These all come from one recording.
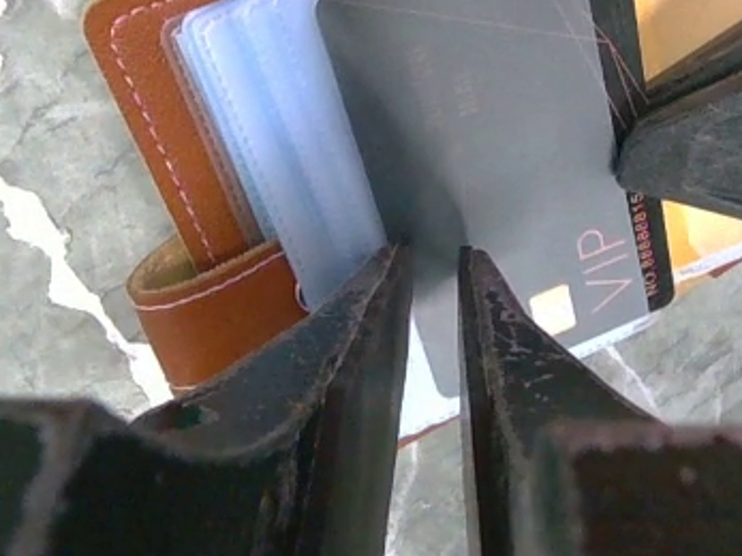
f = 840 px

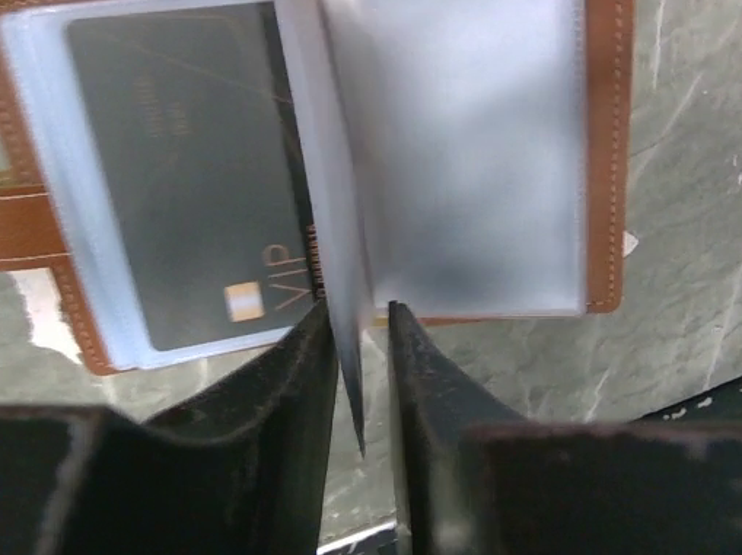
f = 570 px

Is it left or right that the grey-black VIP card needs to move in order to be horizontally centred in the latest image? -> right
